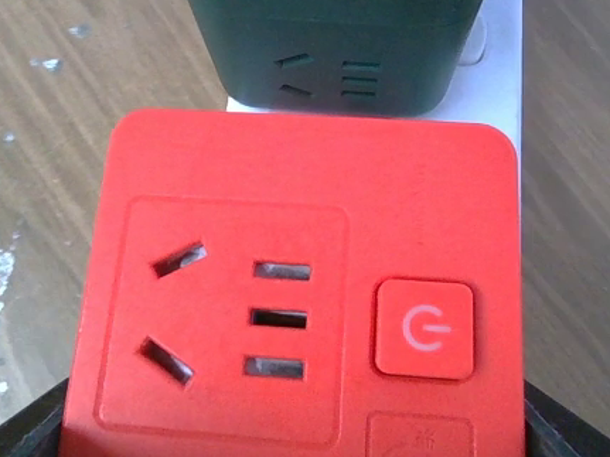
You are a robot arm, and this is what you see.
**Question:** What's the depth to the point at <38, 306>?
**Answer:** 6.4 inches, roughly.

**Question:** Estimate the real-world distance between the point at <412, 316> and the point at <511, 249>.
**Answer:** My estimate is 0.6 inches.

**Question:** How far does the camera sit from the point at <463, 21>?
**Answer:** It's about 3.9 inches away.

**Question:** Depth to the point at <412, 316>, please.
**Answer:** Looks like 2.7 inches.

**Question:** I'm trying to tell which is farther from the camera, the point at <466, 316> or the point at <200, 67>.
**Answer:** The point at <200, 67> is the farther one.

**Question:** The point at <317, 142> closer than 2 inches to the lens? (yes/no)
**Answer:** No.

